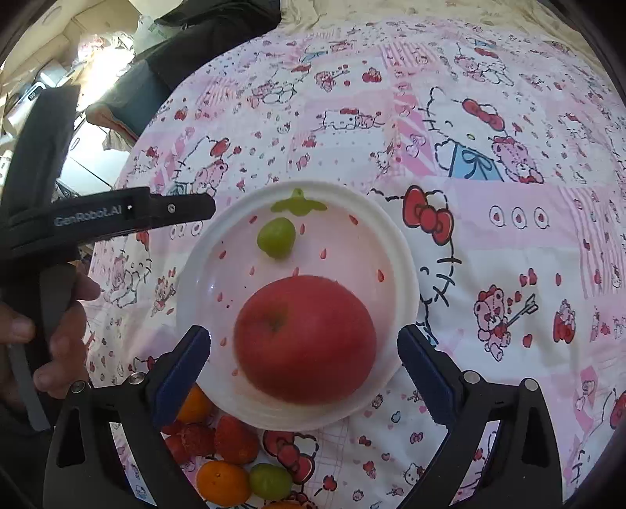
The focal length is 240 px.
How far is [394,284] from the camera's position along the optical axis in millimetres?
152

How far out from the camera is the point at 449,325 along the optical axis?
135 millimetres

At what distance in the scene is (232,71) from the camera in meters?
0.371

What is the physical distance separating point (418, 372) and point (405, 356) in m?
0.013

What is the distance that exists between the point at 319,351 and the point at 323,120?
0.241 m

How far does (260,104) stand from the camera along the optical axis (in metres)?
0.299

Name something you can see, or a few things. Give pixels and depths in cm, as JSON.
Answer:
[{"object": "large red tomato", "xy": [305, 341], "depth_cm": 10.6}, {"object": "white plate", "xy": [403, 251], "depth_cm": 15.0}, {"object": "green grape", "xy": [276, 237], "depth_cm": 19.3}]

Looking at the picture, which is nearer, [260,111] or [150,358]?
[150,358]

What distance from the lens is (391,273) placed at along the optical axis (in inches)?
6.16

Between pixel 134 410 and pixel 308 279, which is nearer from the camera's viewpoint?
pixel 134 410

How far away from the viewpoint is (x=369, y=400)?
0.407 feet

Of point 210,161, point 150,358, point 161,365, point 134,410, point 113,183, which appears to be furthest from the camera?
point 113,183

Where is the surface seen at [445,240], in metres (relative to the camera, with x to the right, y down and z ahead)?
(0.099, -0.014, 0.148)

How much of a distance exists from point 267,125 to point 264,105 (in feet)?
0.202

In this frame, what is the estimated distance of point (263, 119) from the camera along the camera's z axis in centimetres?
27.9

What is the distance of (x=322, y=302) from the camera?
0.373 ft

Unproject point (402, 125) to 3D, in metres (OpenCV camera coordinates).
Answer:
(0.093, -0.127, 0.189)

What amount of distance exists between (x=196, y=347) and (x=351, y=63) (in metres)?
0.398
